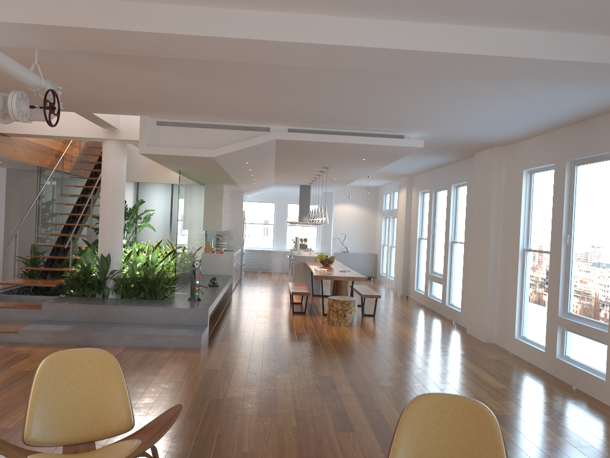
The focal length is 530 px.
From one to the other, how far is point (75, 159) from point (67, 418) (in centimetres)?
812

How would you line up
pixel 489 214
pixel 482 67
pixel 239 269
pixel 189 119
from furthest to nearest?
pixel 239 269 → pixel 489 214 → pixel 189 119 → pixel 482 67

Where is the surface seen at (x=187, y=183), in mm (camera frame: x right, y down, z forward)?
(-1982, -762, 8946)

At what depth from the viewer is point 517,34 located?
10.8ft

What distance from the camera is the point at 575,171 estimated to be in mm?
5629

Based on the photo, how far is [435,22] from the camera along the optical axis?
3244 millimetres

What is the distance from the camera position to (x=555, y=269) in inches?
229

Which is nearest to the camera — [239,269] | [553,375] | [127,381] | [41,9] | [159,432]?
[159,432]

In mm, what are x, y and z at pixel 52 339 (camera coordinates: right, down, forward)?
(-2928, 1280, 6118)

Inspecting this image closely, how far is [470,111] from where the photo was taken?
17.1 feet

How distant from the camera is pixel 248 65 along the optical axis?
401cm

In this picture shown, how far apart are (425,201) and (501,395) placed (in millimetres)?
6768

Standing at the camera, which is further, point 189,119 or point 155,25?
point 189,119

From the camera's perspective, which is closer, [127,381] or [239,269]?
[127,381]

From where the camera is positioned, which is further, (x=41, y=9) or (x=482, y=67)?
(x=482, y=67)

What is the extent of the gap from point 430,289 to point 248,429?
717cm

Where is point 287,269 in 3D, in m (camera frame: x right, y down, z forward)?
(-0.54, 1.25, 16.21)

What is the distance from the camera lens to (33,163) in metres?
8.27

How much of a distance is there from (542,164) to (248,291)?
22.9 feet

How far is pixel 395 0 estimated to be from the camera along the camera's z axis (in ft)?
9.72

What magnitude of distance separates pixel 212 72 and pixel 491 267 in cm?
485

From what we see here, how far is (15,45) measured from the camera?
11.6 ft

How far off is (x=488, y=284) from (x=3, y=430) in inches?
233
